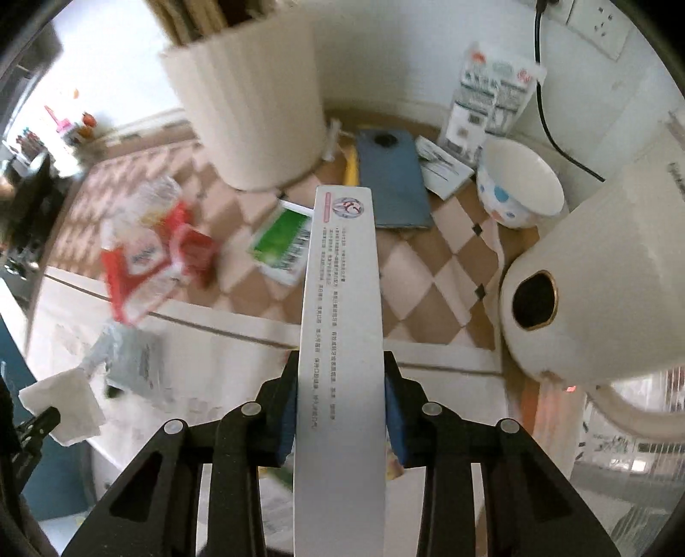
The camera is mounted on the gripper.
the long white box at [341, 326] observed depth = 0.111 m
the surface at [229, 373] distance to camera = 0.225 m
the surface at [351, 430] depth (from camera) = 0.088 m
